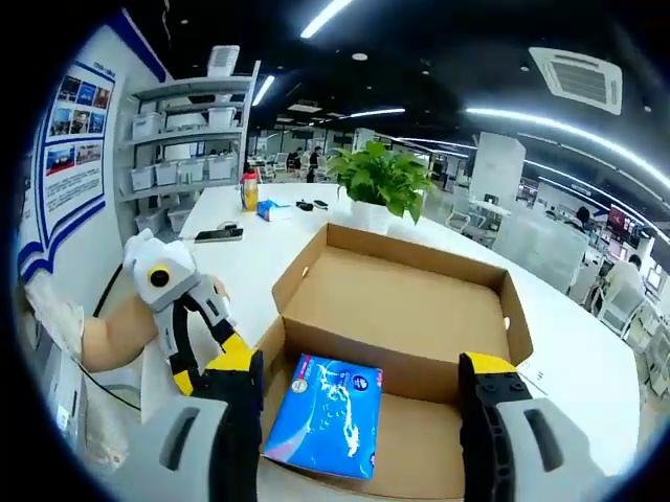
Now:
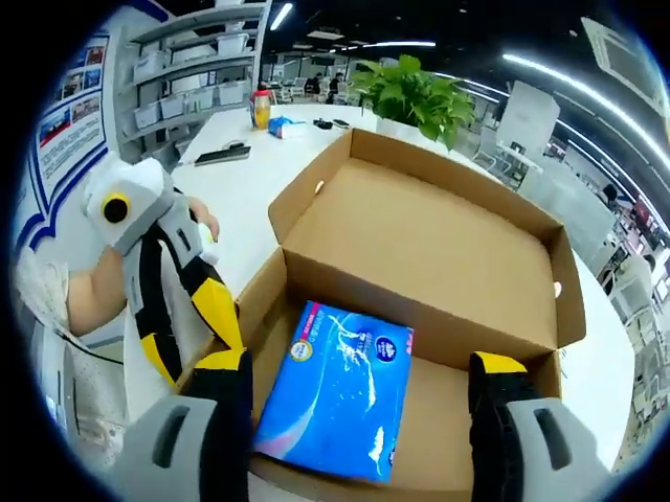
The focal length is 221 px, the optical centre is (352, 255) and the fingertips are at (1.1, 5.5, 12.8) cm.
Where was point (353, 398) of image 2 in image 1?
[337, 416]
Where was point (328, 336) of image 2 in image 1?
[317, 376]
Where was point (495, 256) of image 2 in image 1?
[444, 308]
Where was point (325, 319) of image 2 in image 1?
[314, 365]
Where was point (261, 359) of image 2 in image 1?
[268, 397]
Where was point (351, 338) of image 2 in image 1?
[334, 376]
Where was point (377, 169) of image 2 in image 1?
[349, 254]
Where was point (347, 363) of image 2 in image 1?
[332, 395]
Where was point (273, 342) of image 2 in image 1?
[276, 388]
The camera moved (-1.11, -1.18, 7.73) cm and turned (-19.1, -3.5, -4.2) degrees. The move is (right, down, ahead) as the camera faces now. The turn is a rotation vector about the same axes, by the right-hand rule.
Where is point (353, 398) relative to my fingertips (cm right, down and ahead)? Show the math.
Same point in image 1: (337, 416)
Lens distortion: too large to triangulate
Depth ~ 13.0 cm
Right of the camera ~ 0.0 cm
Down from the camera ~ 10.0 cm
From the fingertips = (right, down, depth) - fingertips = (0.0, 10.0, 13.0) - (1.1, 5.5, 12.8) = (-1.1, 4.5, 0.2) cm
Between the fingers? no
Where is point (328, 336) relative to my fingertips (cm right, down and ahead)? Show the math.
Same point in image 1: (317, 376)
Lens distortion: too large to triangulate
Depth ~ 16.0 cm
Right of the camera ~ -1.9 cm
Down from the camera ~ 6.2 cm
From the fingertips = (right, down, depth) - fingertips = (-1.9, 6.2, 16.0) - (1.1, 5.5, 12.8) = (-3.0, 0.7, 3.2) cm
Between the fingers? no
